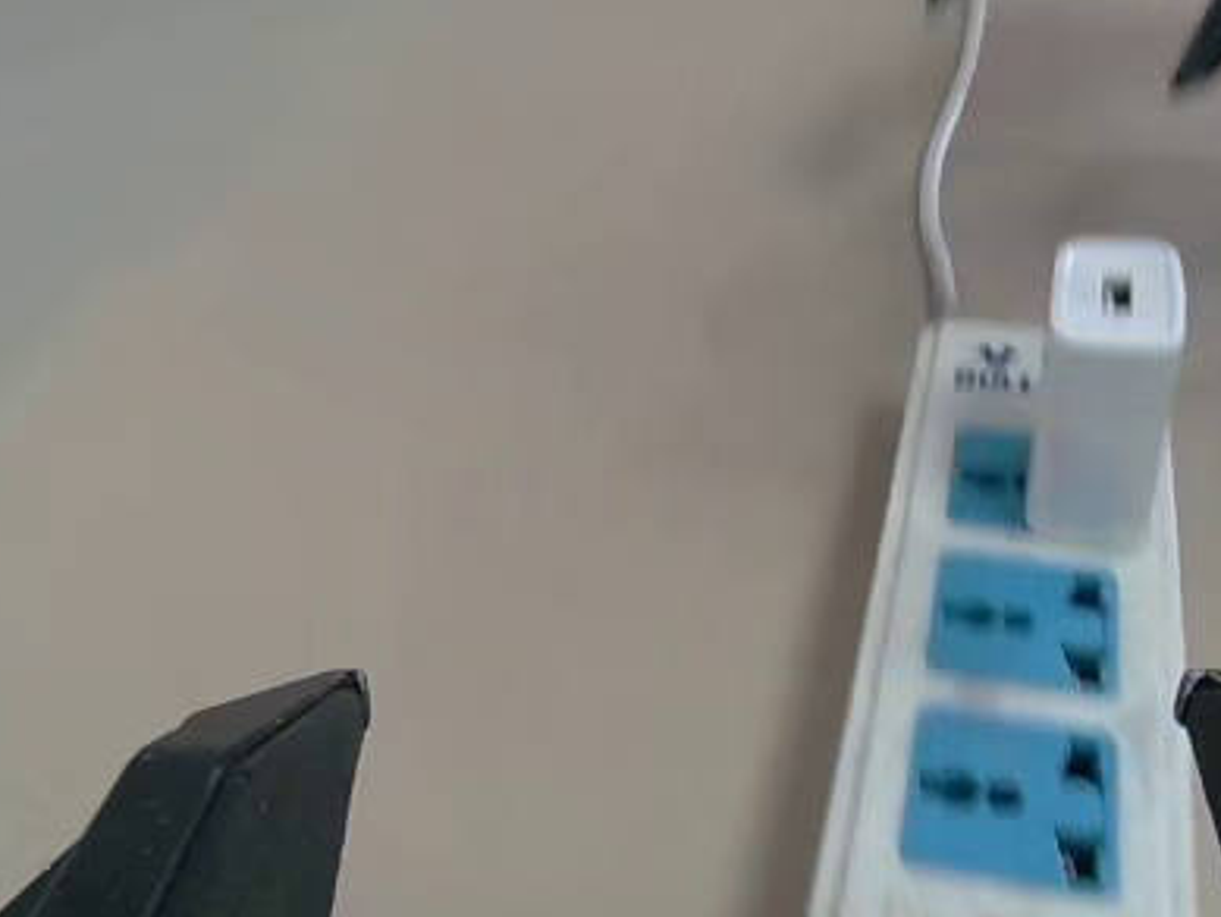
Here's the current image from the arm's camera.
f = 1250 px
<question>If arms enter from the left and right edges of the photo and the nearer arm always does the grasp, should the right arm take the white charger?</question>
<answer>Yes.</answer>
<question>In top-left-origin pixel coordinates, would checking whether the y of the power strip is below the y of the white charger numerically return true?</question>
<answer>No.</answer>
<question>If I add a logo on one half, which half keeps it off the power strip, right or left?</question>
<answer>Left.</answer>
